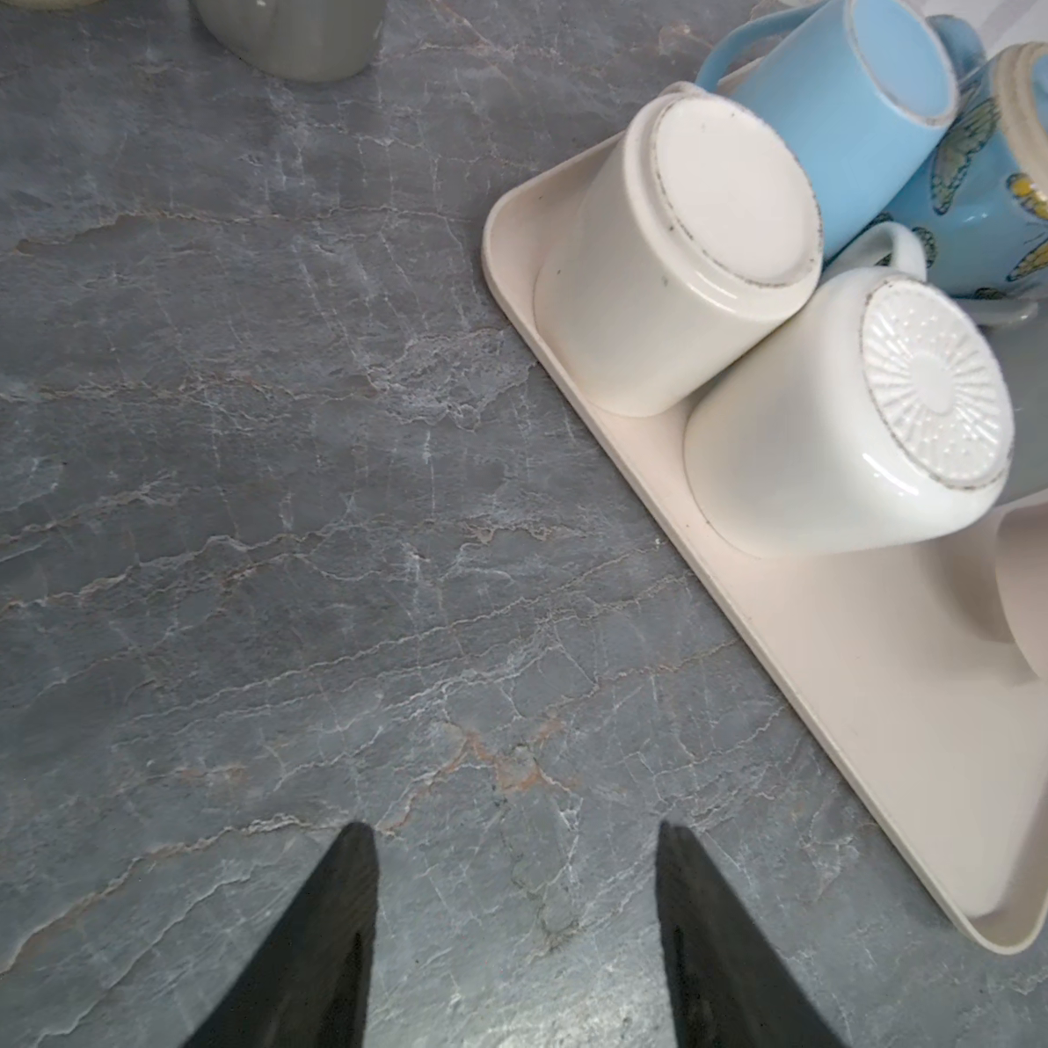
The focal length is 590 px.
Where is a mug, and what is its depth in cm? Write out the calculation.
Pixel: (681, 265)
Edges: (602, 164), (747, 349)
Size in pixels = sqrt((747 - 602)^2 + (349 - 164)^2) = 235 px
Physical size ≈ 7.3 cm
Distance from the camera = focal length * physical size / size in pixels = 590 * 7.3 / 235 = 18.3 cm
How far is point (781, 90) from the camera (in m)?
0.210
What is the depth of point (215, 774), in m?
0.173
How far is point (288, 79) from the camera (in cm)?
23.6
